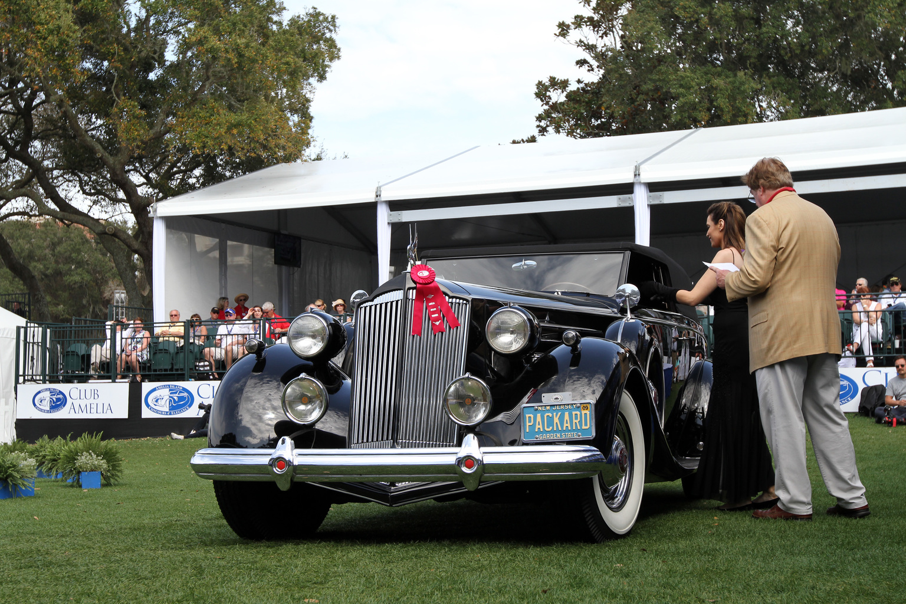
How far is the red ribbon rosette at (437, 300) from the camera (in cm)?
393.6
